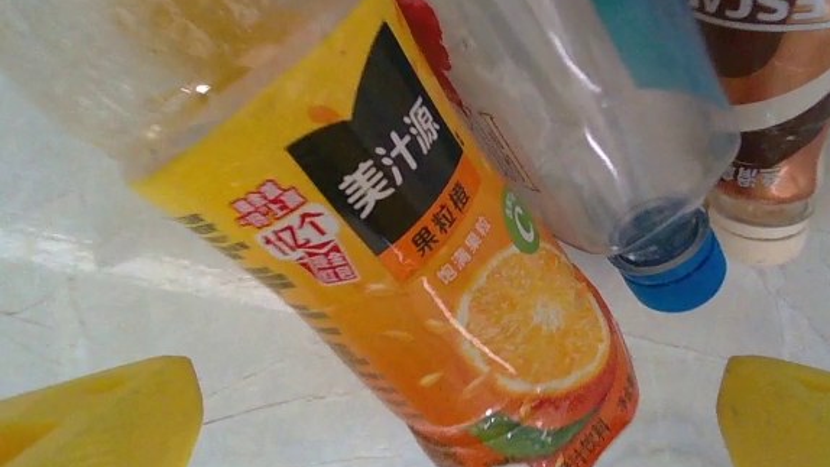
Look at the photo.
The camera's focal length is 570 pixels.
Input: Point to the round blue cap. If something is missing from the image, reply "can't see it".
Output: (673, 265)
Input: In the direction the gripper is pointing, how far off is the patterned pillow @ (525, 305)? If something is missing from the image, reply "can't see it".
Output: can't see it
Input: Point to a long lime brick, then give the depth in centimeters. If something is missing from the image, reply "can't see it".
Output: can't see it
